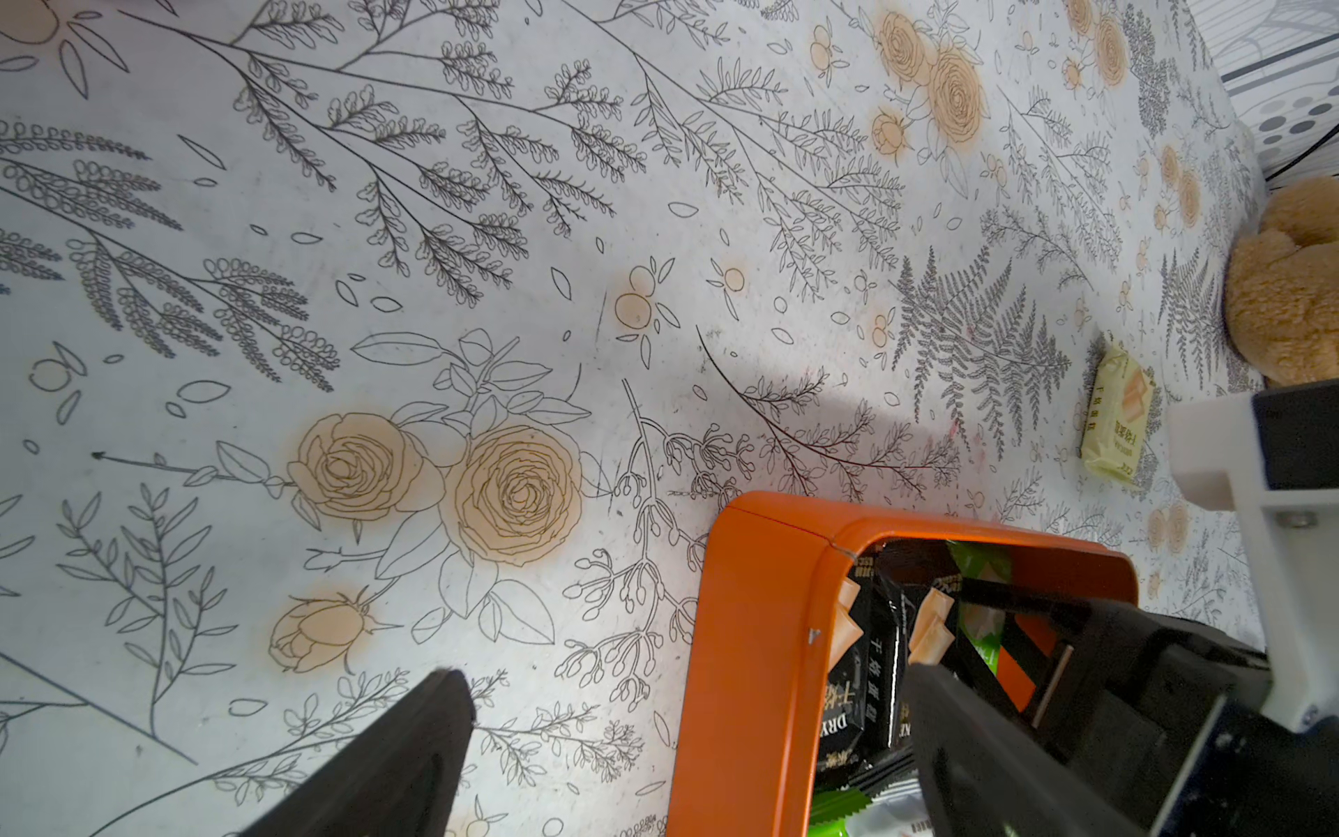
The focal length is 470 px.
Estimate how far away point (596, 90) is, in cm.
14.8
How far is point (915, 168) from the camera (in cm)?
21.7
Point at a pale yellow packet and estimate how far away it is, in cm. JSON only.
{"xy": [1123, 388], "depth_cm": 28.6}
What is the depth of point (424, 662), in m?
0.130
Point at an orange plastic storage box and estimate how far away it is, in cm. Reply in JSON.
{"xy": [783, 547], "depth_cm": 13.5}
